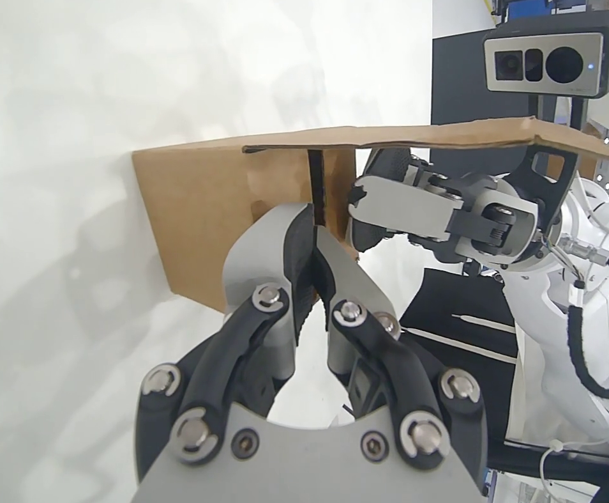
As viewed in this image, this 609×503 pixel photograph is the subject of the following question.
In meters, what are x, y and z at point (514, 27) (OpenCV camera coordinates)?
(0.116, -0.123, 0.151)

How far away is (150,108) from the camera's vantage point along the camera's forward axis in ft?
0.501

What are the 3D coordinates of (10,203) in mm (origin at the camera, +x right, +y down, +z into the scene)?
(-116, -19, 115)

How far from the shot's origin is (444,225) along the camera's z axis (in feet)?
0.467

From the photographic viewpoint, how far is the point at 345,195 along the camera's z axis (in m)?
0.147

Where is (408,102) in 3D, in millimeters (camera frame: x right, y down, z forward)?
(156, -221, 435)

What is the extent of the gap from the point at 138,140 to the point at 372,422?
16.0 cm

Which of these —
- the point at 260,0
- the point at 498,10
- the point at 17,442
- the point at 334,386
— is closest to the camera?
the point at 17,442

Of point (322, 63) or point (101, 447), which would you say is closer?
point (101, 447)

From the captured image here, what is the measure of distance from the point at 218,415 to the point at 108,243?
0.396 ft

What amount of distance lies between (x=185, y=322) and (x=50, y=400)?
0.240 ft

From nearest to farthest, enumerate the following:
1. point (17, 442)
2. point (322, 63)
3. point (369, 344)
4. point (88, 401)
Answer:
point (369, 344) < point (17, 442) < point (88, 401) < point (322, 63)

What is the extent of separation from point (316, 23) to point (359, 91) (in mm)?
91

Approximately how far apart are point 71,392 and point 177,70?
17.2 centimetres

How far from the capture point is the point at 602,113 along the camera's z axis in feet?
2.741

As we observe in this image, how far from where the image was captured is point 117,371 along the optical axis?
0.162 meters

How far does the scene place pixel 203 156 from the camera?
0.120 m

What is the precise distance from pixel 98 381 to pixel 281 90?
0.721 feet

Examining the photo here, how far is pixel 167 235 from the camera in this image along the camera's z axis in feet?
0.519

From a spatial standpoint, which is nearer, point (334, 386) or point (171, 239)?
point (171, 239)

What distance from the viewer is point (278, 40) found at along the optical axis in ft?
0.698

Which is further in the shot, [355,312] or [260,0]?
[260,0]

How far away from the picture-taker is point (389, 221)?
13.8 cm
